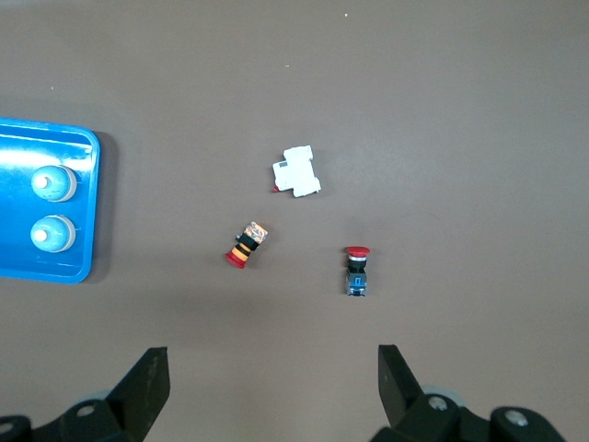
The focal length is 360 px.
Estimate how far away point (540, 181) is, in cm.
59.7
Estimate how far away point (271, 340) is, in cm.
62.5
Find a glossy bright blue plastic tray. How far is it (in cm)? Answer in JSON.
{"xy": [31, 145], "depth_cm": 60.9}
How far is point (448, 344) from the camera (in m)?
0.618
